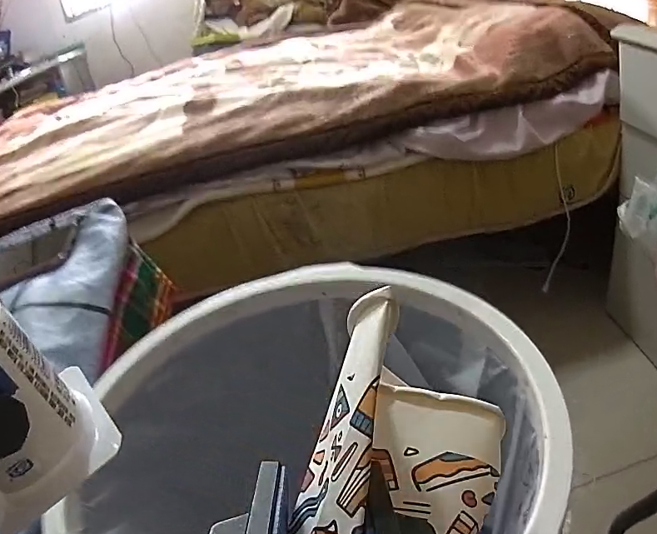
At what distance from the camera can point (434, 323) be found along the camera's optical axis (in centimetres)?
27.2

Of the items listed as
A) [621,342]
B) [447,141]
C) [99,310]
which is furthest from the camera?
[621,342]

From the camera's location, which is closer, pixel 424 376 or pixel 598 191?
pixel 424 376

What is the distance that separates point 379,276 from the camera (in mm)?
289

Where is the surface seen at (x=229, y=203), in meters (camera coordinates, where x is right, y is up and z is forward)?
(-0.150, 0.099, 0.776)

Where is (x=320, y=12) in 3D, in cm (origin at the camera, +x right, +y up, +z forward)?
(-3.3, 133.0, 243.0)

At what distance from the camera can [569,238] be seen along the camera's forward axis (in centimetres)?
92.2

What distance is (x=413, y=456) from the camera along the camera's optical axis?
4.69 inches

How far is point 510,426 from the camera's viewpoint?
0.755ft

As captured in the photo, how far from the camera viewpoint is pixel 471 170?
2.568ft

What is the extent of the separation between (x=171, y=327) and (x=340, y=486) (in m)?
0.209

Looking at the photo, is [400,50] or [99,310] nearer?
[99,310]

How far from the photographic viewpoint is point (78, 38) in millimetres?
2456

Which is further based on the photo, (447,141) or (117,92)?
(117,92)

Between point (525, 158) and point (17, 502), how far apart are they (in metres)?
0.813

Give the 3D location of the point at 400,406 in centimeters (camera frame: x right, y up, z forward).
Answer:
(1.8, -3.5, 12.5)

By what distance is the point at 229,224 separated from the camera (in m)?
0.786

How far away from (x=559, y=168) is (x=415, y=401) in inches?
30.96

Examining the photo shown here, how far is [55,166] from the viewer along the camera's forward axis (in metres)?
0.966

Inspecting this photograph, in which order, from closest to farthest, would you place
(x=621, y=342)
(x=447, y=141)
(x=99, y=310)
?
(x=99, y=310)
(x=447, y=141)
(x=621, y=342)

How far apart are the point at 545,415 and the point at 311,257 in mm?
651

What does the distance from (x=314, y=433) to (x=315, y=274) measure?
10.3 cm

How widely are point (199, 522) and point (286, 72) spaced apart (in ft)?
3.941
